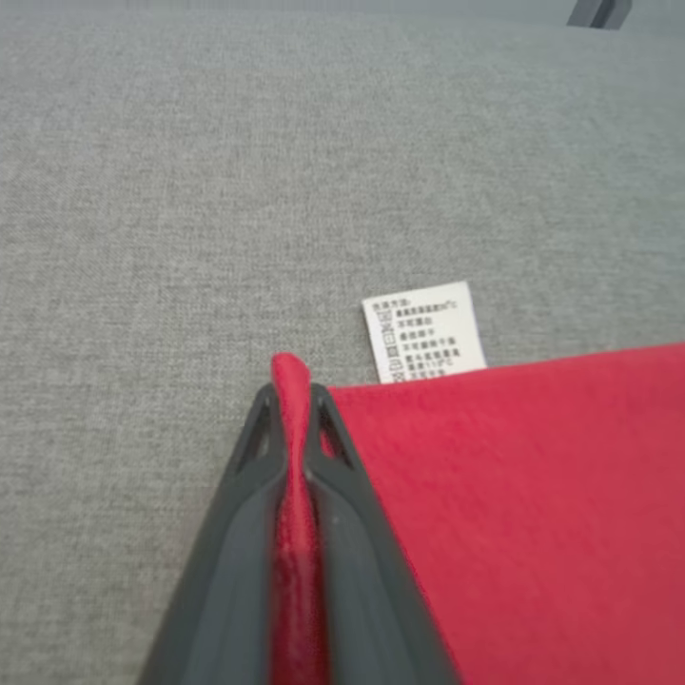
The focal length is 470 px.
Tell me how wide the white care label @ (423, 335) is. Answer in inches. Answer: 1.1
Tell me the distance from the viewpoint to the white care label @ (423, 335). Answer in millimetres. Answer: 114
